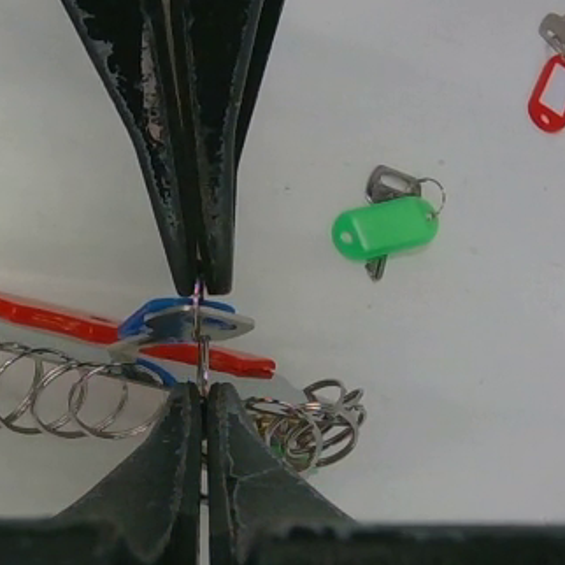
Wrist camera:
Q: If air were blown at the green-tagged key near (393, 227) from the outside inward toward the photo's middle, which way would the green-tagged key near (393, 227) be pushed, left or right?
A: Left
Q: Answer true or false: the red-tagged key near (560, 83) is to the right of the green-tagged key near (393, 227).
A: True
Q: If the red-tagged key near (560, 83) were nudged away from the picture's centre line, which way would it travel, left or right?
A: Right
